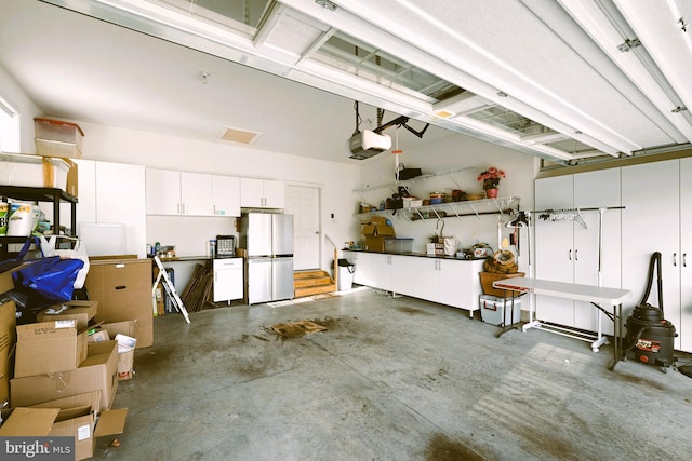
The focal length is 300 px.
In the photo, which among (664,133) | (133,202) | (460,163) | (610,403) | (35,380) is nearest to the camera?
(35,380)

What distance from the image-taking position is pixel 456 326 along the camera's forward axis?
429cm

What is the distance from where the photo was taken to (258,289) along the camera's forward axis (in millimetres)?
5582

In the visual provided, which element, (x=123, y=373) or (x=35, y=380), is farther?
(x=123, y=373)

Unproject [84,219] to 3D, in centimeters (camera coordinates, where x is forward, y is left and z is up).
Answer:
(414, 354, 15)

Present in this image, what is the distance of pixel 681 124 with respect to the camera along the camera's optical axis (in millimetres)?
2553

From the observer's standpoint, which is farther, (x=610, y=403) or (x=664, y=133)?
(x=664, y=133)

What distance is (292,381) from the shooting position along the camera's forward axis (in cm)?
273

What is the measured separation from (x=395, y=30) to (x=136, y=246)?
15.3 ft

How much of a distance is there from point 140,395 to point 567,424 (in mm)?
3241

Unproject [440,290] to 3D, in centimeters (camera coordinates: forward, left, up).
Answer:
(507, -157, -101)

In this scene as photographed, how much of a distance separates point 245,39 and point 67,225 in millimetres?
4171

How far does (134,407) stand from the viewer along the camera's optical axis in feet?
7.61

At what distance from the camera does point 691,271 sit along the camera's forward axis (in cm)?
319

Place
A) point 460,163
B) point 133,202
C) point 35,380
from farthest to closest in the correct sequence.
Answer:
point 460,163
point 133,202
point 35,380

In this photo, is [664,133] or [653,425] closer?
[653,425]

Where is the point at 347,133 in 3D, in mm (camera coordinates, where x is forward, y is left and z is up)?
(5234, -28, 1671)

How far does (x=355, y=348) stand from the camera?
3502 mm

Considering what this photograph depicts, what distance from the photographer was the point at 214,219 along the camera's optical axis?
5.80 meters

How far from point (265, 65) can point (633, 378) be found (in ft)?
13.0

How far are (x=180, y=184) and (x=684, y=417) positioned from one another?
639cm

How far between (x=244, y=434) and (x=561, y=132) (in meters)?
3.49

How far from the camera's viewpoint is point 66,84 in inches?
134
